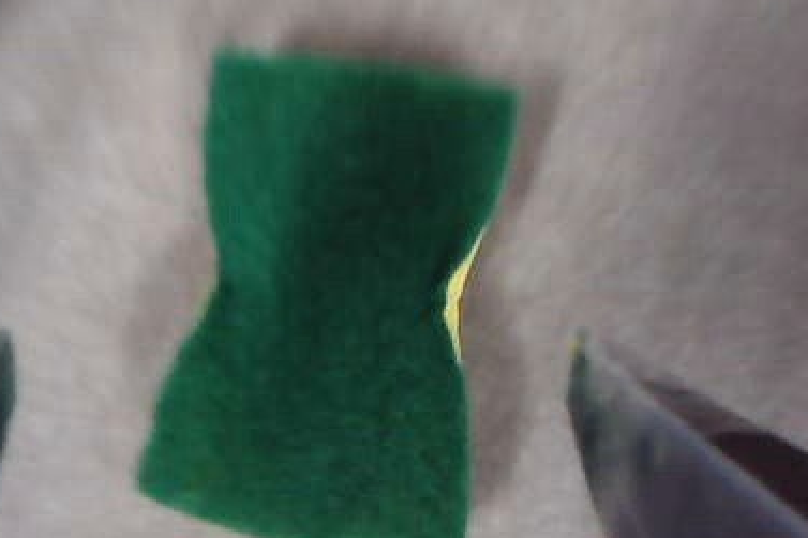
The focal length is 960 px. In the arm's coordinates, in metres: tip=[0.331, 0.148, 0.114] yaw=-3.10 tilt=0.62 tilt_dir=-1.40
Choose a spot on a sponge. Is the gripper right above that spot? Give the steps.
Sponge: at (333, 303)
Going straight down, the gripper lands at: (319, 373)
Error right in the picture ≈ 0.003 m
Error up in the picture ≈ 0.014 m
Picture right, in the arm's axes = (cos(yaw), sin(yaw)) = (cos(-3.10), sin(-3.10)) = (-0.999, -0.042)
Picture up, in the arm's axes = (-sin(yaw), cos(yaw)) = (0.042, -0.999)
Move = error right × picture right + error up × picture up = 0.003 × (-0.999, -0.042) + 0.014 × (0.042, -0.999) = (-0.002, -0.014) m
Goal = tip + move = (0.331, 0.148) + (-0.002, -0.014) = (0.329, 0.134) m
Distance to move = √((-0.002)² + (-0.014)²) = 0.014 m
Lined up (within 0.02 m)? 0.014 < 0.02, so yes
